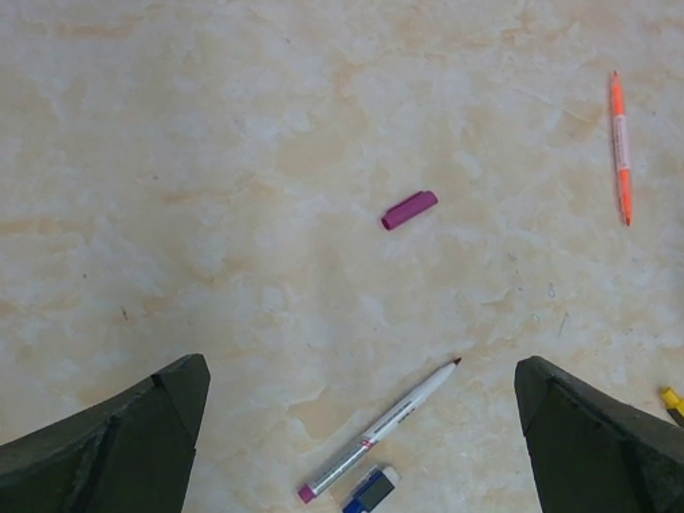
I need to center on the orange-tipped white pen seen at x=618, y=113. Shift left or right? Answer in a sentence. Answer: To grasp the orange-tipped white pen seen at x=618, y=113, the jaws have to slide right.
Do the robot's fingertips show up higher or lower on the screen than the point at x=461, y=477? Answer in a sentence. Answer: The robot's fingertips are higher in the image.
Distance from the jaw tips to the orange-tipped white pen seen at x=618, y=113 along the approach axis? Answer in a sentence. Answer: The orange-tipped white pen seen at x=618, y=113 lies ahead of the gripper tips, along the gripper axis, by 12.4 inches.
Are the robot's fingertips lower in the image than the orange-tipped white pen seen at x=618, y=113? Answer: Yes.
